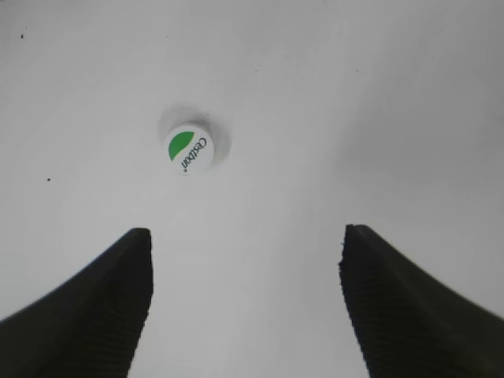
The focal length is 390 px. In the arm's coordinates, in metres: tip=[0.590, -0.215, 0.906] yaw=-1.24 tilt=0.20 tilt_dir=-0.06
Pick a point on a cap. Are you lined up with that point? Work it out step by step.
Cap: at (190, 150)
Going straight down, the gripper lands at: (230, 167)
Offset right in the image ≈ -0.024 m
Offset up in the image ≈ 0.013 m
Image right, in the arm's axes = (cos(yaw), sin(yaw)) = (cos(-1.24), sin(-1.24)) = (0.325, -0.946)
Image up, in the arm's axes = (-sin(yaw), cos(yaw)) = (0.946, 0.325)
Move = offset right × image right + offset up × image up = -0.024 × (0.325, -0.946) + 0.013 × (0.946, 0.325) = (0.004, 0.027) m
Target = tip + move = (0.590, -0.215) + (0.004, 0.027) = (0.594, -0.188) m
Length of the move = √(0.004² + 0.027²) = 0.027 m
Lined up (within 0.02 m)? 0.027 ≥ 0.02, so no
